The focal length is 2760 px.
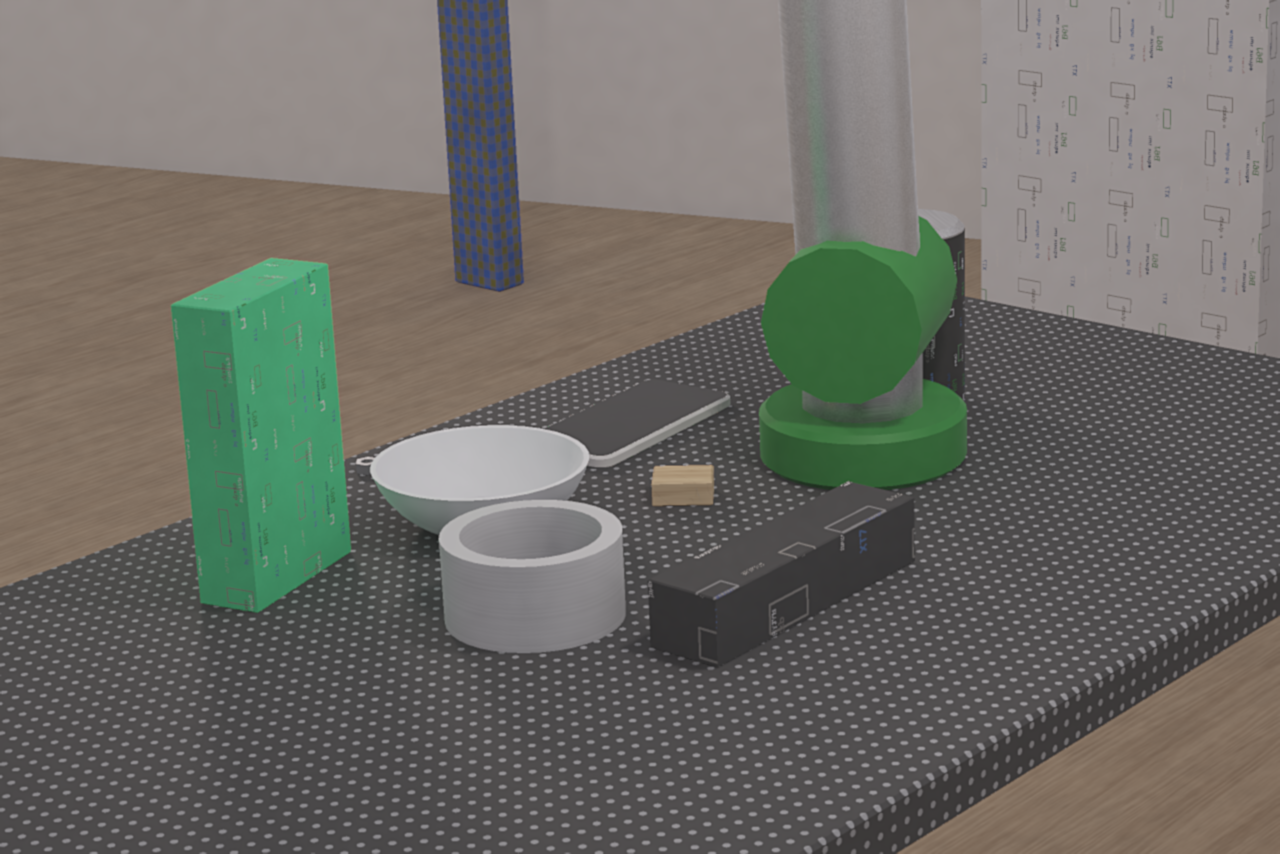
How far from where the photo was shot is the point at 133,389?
4421 mm

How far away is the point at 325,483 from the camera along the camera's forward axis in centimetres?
154.0

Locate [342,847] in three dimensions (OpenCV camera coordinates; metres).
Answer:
(-0.133, 0.188, 1.234)

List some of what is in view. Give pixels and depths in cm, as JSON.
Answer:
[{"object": "block", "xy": [683, 485], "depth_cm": 161.6}, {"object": "bowl", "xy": [476, 471], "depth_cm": 164.8}]

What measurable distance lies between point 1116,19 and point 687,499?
1.868 meters

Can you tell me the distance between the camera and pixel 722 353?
1.896 meters

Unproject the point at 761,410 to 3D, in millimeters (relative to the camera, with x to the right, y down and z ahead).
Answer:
(74, -10, 1678)

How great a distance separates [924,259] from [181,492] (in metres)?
2.473

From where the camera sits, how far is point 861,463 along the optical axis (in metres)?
1.621

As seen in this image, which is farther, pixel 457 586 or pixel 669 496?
pixel 669 496

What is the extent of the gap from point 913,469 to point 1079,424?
153mm

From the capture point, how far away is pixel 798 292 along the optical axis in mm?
1609

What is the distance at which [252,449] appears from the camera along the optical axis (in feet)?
4.824

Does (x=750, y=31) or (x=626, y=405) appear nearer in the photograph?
(x=626, y=405)

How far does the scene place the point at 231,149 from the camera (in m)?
5.740

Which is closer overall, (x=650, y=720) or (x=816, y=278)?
(x=650, y=720)

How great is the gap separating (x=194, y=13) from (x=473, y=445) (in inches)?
165.06

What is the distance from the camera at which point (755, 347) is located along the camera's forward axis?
1.906 m
